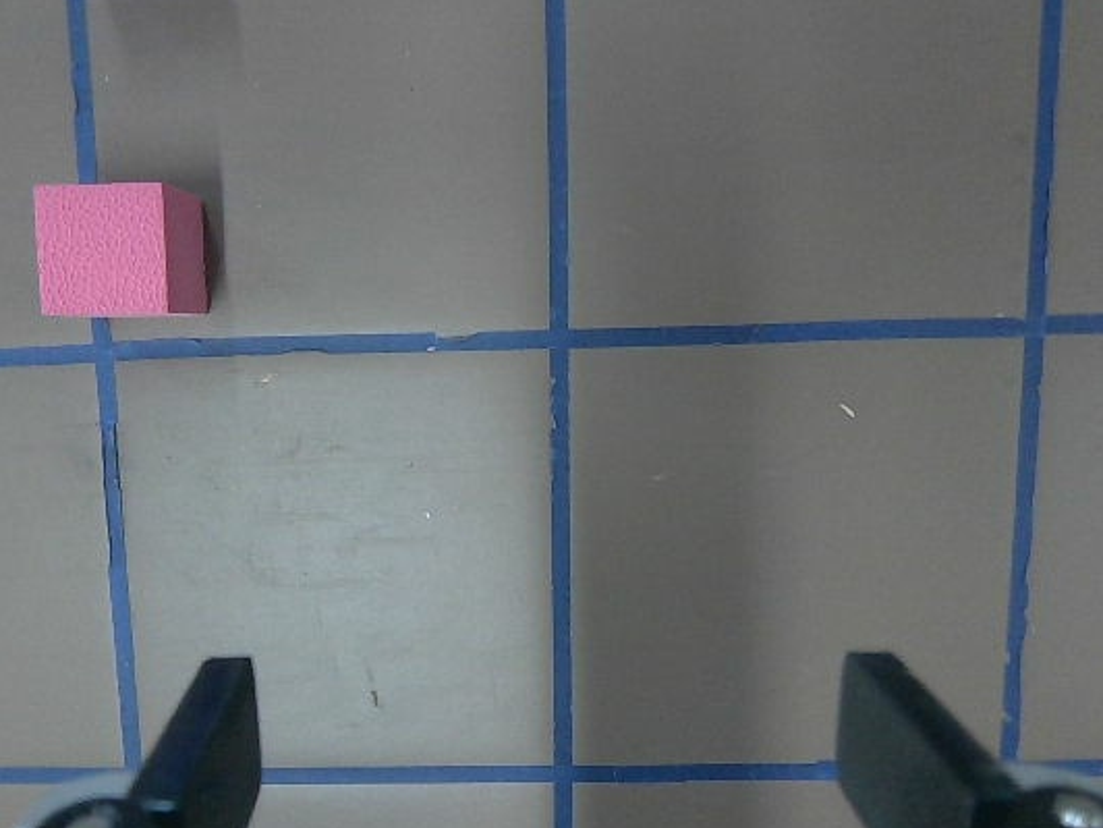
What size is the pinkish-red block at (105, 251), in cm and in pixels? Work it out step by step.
Actual span ≈ 8.3 cm
Opposite edges: (36, 251), (210, 251)
Span in pixels = 210 - 36 = 174 px
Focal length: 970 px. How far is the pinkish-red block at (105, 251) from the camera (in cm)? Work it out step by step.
Depth = focal length · actual span / span in pixels = 970 · 8.3 / 174 = 46.3 cm
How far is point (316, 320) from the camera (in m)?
0.50
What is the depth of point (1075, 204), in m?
0.48
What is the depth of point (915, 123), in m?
0.48
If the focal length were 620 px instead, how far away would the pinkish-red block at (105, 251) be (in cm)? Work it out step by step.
Depth = focal length · actual span / span in pixels = 620 · 8.3 / 174 = 29.6 cm
